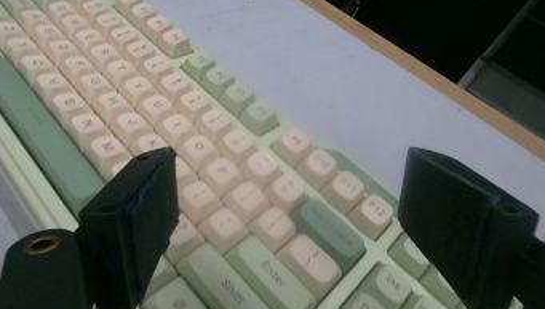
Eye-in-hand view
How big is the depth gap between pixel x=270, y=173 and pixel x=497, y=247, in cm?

11.0

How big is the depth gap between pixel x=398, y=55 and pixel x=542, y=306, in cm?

39.7

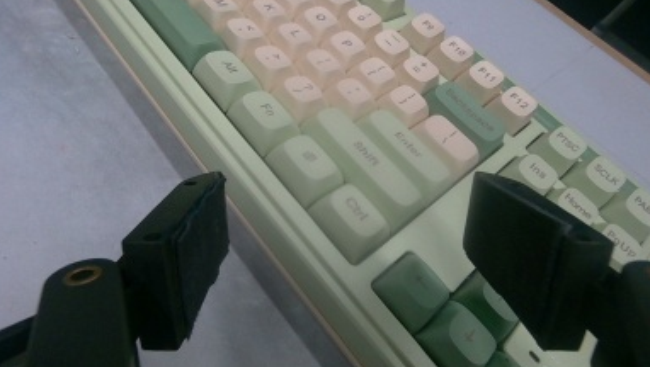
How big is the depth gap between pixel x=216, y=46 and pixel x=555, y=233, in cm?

7.1

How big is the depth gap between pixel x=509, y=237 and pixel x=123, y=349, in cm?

3.5

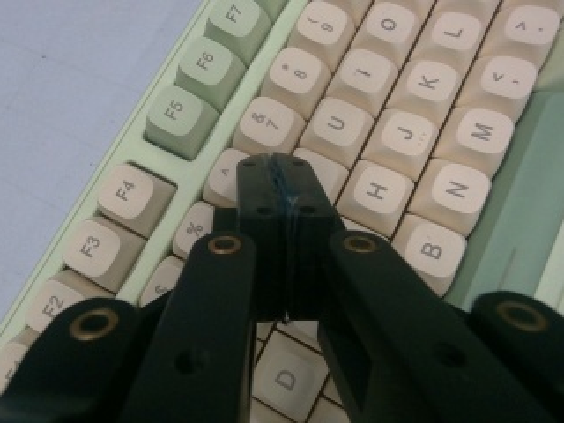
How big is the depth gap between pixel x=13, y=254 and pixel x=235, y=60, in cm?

2.8

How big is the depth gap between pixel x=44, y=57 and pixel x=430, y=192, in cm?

6.6

